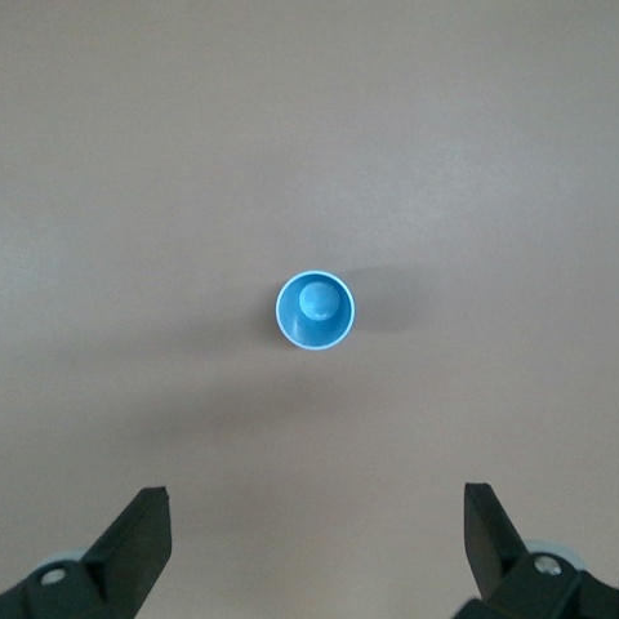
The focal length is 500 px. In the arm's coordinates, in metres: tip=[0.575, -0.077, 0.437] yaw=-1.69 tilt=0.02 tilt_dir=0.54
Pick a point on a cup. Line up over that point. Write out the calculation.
Cup: at (317, 311)
Where the gripper would land: (340, 327)
Gap right in the image: about -0.027 m
Gap up in the image: about 0.016 m
Image right, in the arm's axes = (cos(yaw), sin(yaw)) = (cos(-1.69), sin(-1.69)) = (-0.119, -0.993)
Image up, in the arm's axes = (-sin(yaw), cos(yaw)) = (0.993, -0.119)
Move = gap right * image right + gap up * image up = -0.027 * (-0.119, -0.993) + 0.016 * (0.993, -0.119) = (0.019, 0.025) m
New position = tip + move = (0.575, -0.077) + (0.019, 0.025) = (0.594, -0.052) m
Length of the move = sqrt(0.019^2 + 0.025^2) = 0.031 m
Lined up to begin with (within 0.02 m)? 0.031 >= 0.02, so no
